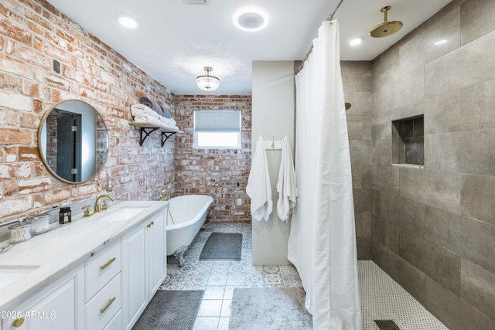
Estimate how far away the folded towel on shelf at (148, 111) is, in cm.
256.2
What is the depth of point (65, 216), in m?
1.61
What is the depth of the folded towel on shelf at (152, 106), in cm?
276.6
